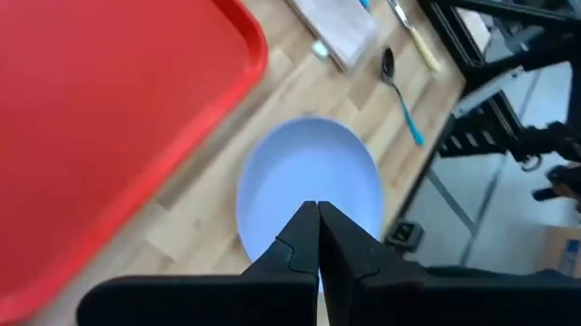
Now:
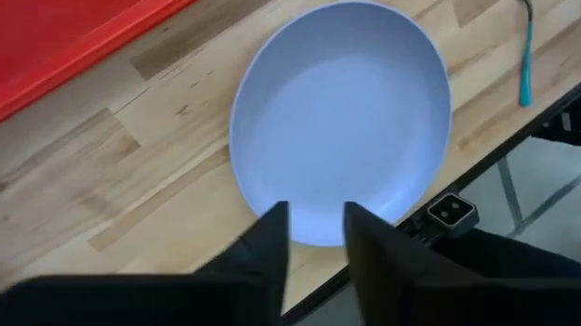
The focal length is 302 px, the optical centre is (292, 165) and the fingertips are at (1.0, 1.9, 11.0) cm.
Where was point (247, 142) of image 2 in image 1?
[249, 227]
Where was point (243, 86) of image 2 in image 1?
[239, 191]
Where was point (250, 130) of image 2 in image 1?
[249, 218]
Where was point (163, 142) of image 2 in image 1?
[189, 251]
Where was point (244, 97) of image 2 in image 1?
[241, 197]
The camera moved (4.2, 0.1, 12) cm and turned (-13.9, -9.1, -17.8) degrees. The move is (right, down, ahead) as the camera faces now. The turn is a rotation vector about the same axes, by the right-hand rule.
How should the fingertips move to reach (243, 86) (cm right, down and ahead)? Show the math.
In image 1: (239, 191)
Lens distortion: small
Corrected for the turn = (239, 191) rotated by (13.9, 9.1, 17.8) degrees = (293, 108)
Disparity in x = 293 − 243 = 50 px
Pixels from centre = 293 − 292 = 1 px
Depth = (focal length × move right − pixels from centre × move ahead) / disparity = (302 × 4.2 − 1 × 12) / 50 = (1268.4 − 12) / 50 = 1256.4 / 50 = 25.1 cm
Right of the camera = (x − centre x) × depth / focal length = (243 − 292) × 25.1 / 302 = -4.1 cm
Down from the camera = (y − centre y) × depth / focal length = (86 − 165) × 25.1 / 302 = -6.6 cm
Offset = (right, down, depth) − fingertips = (-4.1, -6.6, 25.1) − (1.0, 1.9, 11.0) = (-5.1, -8.5, 14.1) cm
Between the fingers? no
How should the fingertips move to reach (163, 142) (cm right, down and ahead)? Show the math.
In image 1: (189, 251)
Lens distortion: small
Corrected for the turn = (189, 251) rotated by (13.9, 9.1, 17.8) degrees = (233, 149)
Disparity in x = 233 − 163 = 70 px
Pixels from centre = 233 − 292 = -59 px
Depth = (focal length × move right − pixels from centre × move ahead) / disparity = (302 × 4.2 − (-59) × 12) / 70 = (1268.4 − (-708)) / 70 = 1976.4 / 70 = 28.2 cm
Right of the camera = (x − centre x) × depth / focal length = (163 − 292) × 28.2 / 302 = -12.0 cm
Down from the camera = (y − centre y) × depth / focal length = (142 − 165) × 28.2 / 302 = -2.1 cm
Offset = (right, down, depth) − fingertips = (-12.0, -2.1, 28.2) − (1.0, 1.9, 11.0) = (-13.0, -4.0, 17.2) cm
Between the fingers? no
